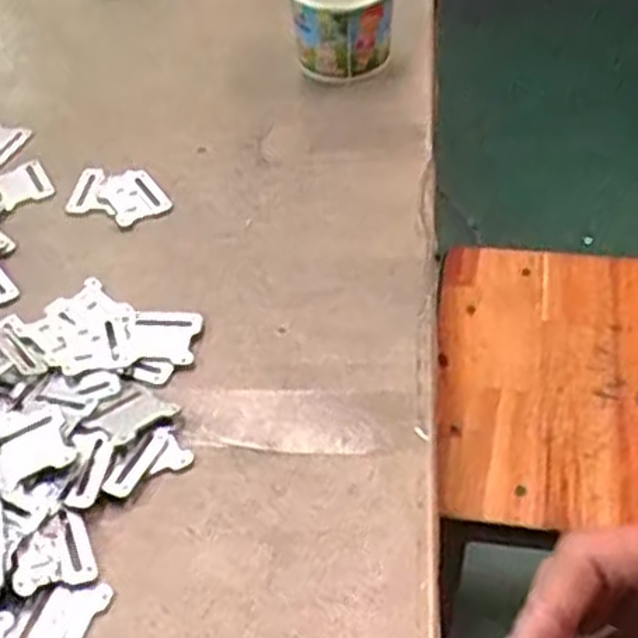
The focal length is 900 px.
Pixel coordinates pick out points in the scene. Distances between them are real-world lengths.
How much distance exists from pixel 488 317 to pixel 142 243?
0.317 meters

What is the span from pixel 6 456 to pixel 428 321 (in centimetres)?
27.3

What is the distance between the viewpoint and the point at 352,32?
2.371 ft

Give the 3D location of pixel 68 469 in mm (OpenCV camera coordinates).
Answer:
(-142, 85, 503)

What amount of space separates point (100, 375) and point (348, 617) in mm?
217

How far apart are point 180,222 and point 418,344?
0.206 m

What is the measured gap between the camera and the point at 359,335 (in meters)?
0.582

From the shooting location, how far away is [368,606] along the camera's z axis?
0.464 metres

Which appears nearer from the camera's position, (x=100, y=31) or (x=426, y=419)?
(x=426, y=419)

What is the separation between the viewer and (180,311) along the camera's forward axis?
23.69 inches

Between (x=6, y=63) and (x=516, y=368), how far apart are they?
1.743ft

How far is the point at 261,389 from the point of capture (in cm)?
56.1

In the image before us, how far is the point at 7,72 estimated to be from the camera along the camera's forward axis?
32.18 inches

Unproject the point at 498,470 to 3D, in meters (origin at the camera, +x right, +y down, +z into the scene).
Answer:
(0.137, 0.116, 0.694)

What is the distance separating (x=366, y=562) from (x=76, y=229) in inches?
13.36

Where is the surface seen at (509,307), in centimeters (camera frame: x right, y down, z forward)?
(16.8, -1.0, 80.9)

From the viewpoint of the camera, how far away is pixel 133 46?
81.2 cm

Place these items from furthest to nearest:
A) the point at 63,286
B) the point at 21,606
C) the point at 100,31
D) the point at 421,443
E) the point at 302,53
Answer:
the point at 100,31, the point at 302,53, the point at 63,286, the point at 421,443, the point at 21,606

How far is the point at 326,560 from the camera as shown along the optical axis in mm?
481

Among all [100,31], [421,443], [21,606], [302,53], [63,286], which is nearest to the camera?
[21,606]

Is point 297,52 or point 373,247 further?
point 297,52

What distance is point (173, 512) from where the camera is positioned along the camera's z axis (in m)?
0.502

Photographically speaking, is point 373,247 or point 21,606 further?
point 373,247
